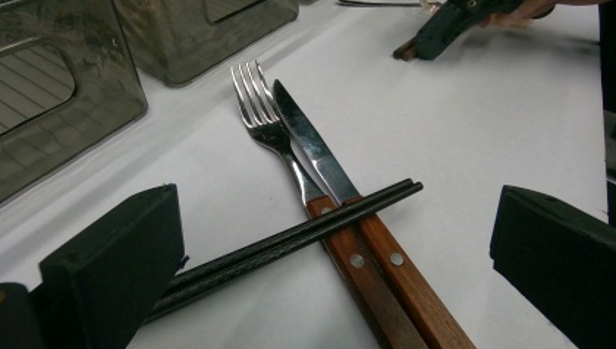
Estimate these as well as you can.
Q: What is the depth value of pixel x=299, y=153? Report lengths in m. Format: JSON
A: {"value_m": 0.188}
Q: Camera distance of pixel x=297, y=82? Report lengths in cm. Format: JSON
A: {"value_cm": 23.3}
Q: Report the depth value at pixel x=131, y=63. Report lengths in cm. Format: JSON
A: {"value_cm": 17.0}
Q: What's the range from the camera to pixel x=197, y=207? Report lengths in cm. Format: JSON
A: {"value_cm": 15.8}
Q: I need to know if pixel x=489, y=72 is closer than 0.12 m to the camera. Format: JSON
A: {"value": false}
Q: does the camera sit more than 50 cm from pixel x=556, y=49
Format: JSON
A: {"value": false}
